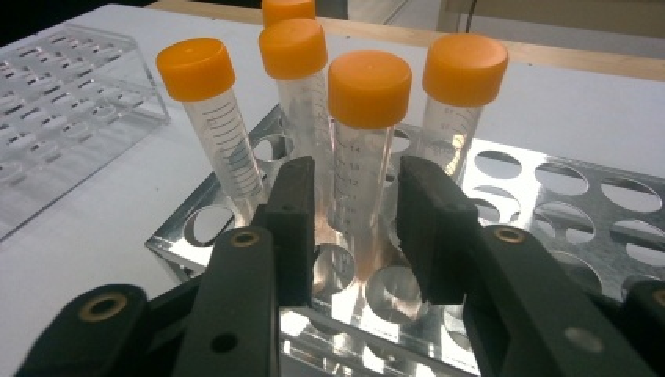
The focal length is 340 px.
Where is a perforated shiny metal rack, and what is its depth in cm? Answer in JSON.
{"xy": [367, 332], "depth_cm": 9.7}
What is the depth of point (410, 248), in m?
0.09
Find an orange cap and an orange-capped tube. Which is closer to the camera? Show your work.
Orange cap: at (195, 66), depth: about 9.5 cm
Orange-capped tube: at (367, 74), depth: about 7.3 cm
Comparison: 7.3 < 9.5
Answer: orange-capped tube
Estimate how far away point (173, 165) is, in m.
0.26
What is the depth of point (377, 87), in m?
0.08
